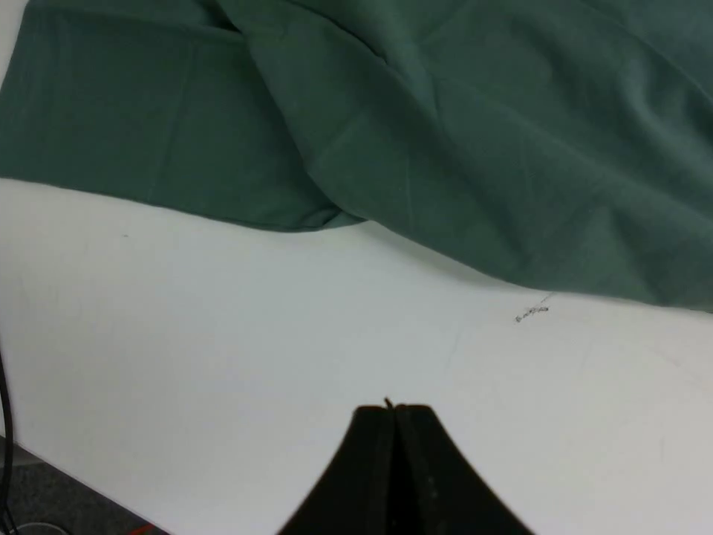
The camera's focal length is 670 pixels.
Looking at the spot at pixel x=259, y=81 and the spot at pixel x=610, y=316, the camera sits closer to the spot at pixel x=610, y=316.
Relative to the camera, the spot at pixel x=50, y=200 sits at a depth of 46 centimeters.
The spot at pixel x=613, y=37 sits 33 centimeters from the camera.
